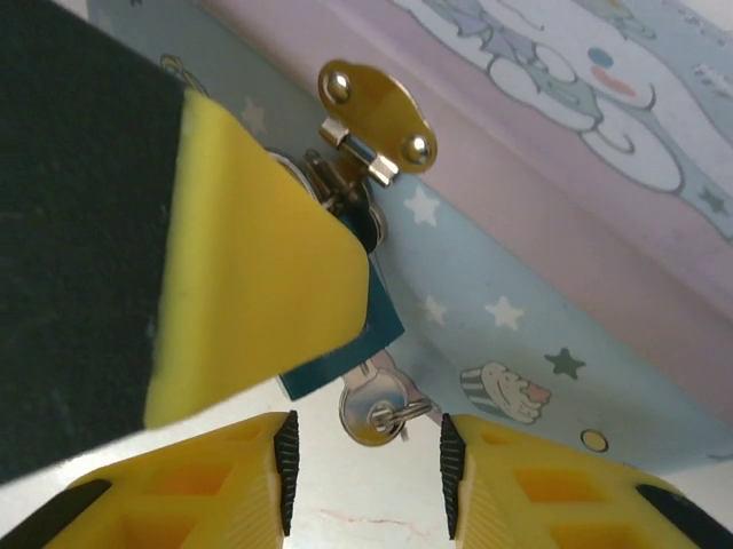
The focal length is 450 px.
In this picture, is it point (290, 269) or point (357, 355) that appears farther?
point (357, 355)

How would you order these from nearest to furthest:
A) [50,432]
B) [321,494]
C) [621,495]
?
[50,432], [621,495], [321,494]

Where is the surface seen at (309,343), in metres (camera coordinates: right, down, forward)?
(-0.008, 0.010, 0.062)

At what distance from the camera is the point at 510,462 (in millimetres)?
71

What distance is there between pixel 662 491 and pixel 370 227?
0.198ft

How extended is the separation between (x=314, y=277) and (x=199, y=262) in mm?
20

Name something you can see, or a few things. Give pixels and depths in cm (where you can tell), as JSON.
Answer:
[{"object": "tin box", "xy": [515, 297]}, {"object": "brass latch", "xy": [372, 120]}, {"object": "key", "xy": [378, 415], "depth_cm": 10.7}, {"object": "padlock", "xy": [345, 349]}]

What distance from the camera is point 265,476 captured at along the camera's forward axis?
0.07 meters

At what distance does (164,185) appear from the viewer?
0.152ft

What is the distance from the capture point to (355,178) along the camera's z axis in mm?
80

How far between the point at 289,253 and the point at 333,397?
0.451ft

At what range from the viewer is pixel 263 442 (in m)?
0.08

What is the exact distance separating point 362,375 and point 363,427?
13 millimetres

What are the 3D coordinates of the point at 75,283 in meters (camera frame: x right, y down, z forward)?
(-0.027, 0.001, 0.042)

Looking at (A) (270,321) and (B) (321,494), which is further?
(B) (321,494)

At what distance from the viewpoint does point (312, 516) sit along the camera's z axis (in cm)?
17.8

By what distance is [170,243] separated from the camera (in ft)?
0.15

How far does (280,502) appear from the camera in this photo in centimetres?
7.9
